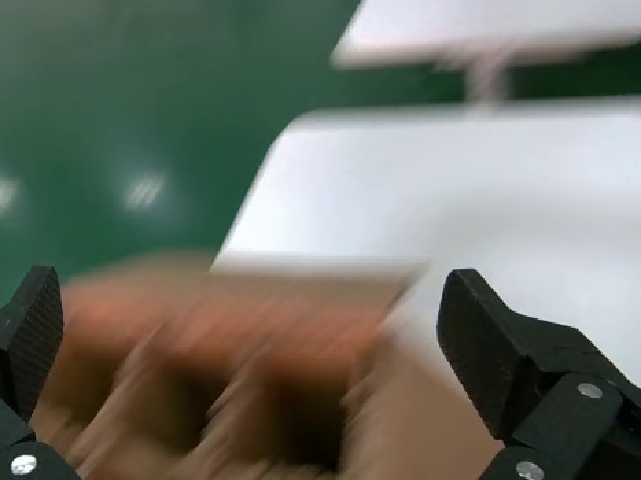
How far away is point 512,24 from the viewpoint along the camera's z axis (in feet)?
3.422

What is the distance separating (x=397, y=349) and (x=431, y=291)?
38.1 cm

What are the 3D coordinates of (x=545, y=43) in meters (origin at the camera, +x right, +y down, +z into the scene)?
(0.346, -0.309, 1.017)

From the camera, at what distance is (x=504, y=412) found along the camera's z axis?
5.21 inches

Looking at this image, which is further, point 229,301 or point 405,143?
point 405,143

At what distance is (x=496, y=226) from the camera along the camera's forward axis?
0.768 metres

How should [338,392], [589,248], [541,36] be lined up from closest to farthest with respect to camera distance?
[338,392]
[589,248]
[541,36]

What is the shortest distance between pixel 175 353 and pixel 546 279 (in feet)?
1.508

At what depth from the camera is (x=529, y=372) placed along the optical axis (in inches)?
4.95

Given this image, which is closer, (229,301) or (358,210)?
(229,301)

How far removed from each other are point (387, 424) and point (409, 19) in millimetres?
953

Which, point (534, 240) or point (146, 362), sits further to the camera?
point (534, 240)

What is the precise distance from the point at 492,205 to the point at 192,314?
1.623ft

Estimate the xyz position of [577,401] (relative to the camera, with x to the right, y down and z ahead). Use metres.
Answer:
(0.043, 0.028, 0.109)

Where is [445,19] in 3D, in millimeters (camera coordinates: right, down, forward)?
(209, -381, 1091)

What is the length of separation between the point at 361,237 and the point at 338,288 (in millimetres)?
372

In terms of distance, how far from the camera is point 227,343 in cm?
39.4

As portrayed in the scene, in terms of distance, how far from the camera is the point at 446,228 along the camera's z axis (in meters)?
0.774

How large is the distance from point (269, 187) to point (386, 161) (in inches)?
6.59

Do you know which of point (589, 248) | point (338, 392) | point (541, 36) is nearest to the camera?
point (338, 392)

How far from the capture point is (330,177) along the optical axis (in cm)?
85.9

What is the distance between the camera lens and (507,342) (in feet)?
0.432

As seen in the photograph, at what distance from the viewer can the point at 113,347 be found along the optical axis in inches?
17.46
